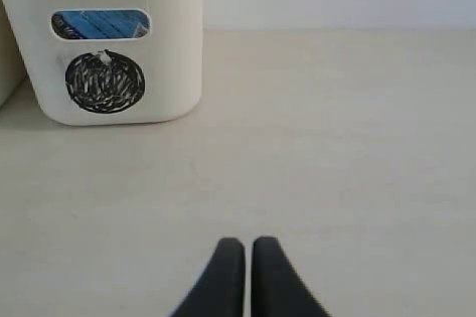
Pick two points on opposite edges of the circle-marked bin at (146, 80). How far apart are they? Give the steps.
True size ≈ 15.8 cm
Edge pixels: (11, 22), (202, 22)
Apparent size = 202 - 11 = 191 px
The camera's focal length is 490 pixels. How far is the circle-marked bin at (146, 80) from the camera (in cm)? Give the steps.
Depth = focal length × true size / apparent size = 490 × 15.8 / 191 = 40.5 cm
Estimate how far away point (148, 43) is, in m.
0.419
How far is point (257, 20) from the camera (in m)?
0.657
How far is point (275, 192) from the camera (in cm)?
39.9
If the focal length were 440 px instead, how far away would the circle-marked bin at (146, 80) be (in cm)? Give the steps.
Depth = focal length × true size / apparent size = 440 × 15.8 / 191 = 36.4 cm
